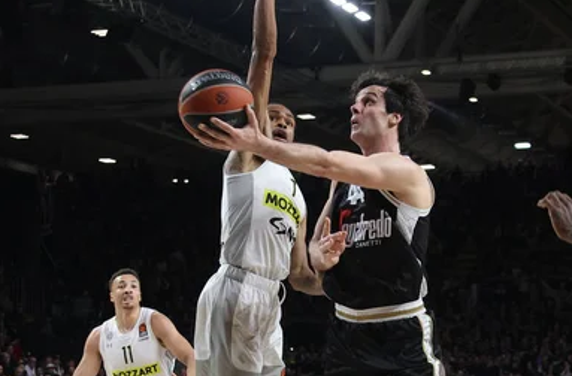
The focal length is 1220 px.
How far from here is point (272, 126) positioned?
248 inches

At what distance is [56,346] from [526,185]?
12181 millimetres

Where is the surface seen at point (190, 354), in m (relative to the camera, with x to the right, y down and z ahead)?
(-0.63, 1.09, 8.04)

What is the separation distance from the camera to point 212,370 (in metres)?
6.09

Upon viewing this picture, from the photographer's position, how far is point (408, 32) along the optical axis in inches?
790

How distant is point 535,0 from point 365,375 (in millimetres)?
21530

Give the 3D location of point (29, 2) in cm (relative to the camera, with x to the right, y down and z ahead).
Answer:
(-378, -273, 1798)

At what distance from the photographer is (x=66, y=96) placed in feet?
77.9

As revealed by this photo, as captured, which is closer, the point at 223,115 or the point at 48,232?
the point at 223,115

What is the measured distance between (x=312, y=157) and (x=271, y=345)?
6.24ft

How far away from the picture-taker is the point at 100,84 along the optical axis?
23.3 metres

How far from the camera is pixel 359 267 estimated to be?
19.1ft

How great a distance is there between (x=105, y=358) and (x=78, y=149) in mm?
26054

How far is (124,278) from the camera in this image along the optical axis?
862cm

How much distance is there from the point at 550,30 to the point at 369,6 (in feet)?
27.2

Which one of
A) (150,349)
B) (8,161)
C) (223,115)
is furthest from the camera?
(8,161)

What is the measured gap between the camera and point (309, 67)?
21.8 m

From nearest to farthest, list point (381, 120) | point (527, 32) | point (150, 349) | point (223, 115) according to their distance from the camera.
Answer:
point (223, 115)
point (381, 120)
point (150, 349)
point (527, 32)

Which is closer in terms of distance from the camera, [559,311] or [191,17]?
[191,17]

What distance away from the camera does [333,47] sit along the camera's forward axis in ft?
71.3

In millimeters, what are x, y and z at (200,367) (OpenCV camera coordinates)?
(-428, 906, 6157)

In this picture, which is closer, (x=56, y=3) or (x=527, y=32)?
(x=56, y=3)

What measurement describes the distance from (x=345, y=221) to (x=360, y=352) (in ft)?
2.09
